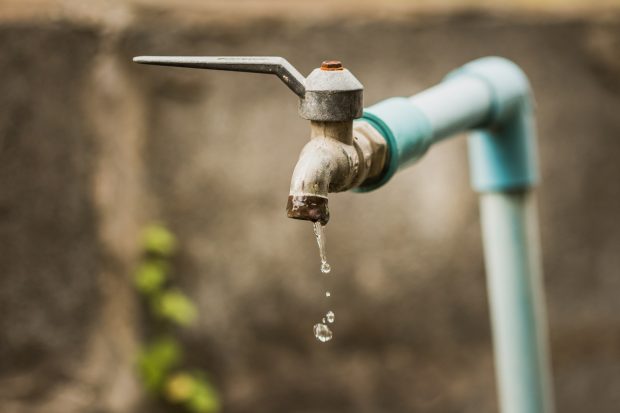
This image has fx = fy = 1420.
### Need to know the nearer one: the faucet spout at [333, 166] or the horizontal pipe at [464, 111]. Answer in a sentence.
For the faucet spout at [333, 166] versus the horizontal pipe at [464, 111], closer to the camera is the faucet spout.

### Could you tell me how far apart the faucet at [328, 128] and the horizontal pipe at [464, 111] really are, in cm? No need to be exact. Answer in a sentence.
The 3D distance between the faucet at [328, 128] and the horizontal pipe at [464, 111] comes to 13 cm.

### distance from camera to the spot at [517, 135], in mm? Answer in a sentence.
From the lens, the spot at [517, 135] is about 739 mm away.

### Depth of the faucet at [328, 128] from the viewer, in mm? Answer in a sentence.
From the lens, the faucet at [328, 128] is about 548 mm away.

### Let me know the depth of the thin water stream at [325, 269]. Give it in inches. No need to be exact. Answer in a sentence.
The thin water stream at [325, 269] has a depth from the camera of 23 in.

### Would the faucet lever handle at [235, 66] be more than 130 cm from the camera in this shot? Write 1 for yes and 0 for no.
0

